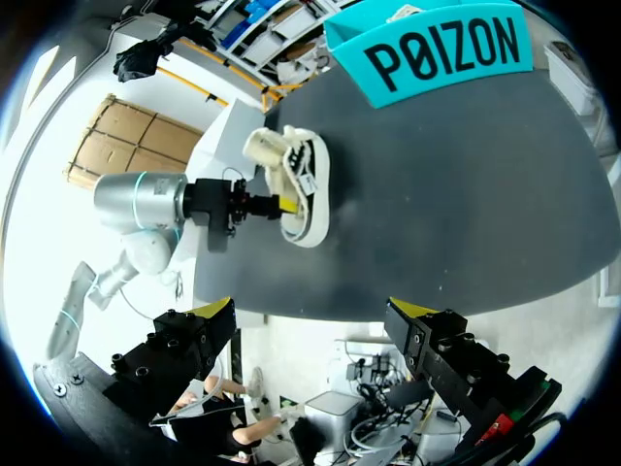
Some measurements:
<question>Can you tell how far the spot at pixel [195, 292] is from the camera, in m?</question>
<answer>It's about 0.685 m away.</answer>
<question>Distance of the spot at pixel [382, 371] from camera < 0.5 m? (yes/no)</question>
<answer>no</answer>
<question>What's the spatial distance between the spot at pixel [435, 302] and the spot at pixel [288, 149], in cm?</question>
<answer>Just about 31.7 cm.</answer>
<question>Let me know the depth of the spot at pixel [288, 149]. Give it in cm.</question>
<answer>32.8 cm from the camera.</answer>
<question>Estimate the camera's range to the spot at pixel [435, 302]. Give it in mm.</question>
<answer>Approximately 208 mm.</answer>
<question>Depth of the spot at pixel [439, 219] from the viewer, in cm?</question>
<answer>About 23.0 cm.</answer>
